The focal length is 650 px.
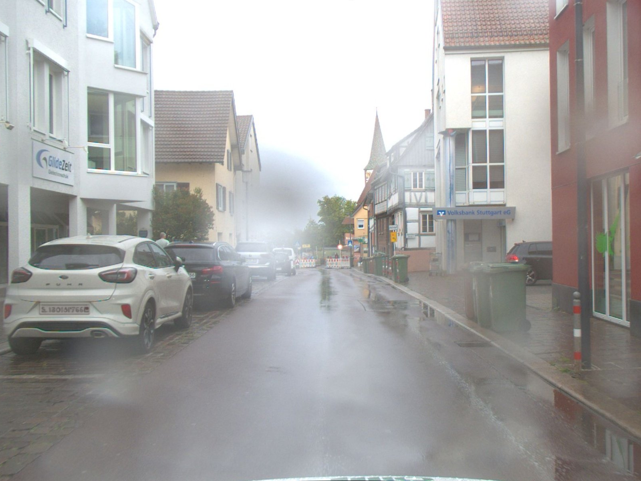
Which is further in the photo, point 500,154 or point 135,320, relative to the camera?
point 500,154

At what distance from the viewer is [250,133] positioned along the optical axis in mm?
55139

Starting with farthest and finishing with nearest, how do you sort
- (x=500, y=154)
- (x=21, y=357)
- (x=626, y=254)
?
1. (x=500, y=154)
2. (x=626, y=254)
3. (x=21, y=357)

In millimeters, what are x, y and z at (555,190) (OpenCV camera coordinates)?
(5035, -1014, 13660)

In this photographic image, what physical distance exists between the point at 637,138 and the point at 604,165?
1.41 m

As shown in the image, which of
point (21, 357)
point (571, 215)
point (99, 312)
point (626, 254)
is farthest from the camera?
point (571, 215)

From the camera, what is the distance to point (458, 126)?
2717 cm

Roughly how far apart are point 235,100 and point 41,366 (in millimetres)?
37072

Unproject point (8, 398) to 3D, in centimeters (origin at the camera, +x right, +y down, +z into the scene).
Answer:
(-369, 178, 785)

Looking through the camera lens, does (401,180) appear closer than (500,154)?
No

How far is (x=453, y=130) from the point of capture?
2730 cm

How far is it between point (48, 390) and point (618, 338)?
783 cm

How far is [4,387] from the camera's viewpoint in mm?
7984

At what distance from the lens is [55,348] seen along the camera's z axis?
8218mm

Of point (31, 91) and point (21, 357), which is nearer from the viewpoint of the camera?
point (21, 357)

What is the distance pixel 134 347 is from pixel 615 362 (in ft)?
19.3

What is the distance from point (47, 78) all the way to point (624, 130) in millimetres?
15945

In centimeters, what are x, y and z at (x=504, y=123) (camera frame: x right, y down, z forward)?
(782, -475, 2720)

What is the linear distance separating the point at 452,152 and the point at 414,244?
15709 millimetres

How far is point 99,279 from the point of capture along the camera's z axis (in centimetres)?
820

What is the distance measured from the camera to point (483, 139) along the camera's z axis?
27489 mm

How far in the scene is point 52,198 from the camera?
2265cm

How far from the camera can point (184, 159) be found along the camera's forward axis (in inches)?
1521
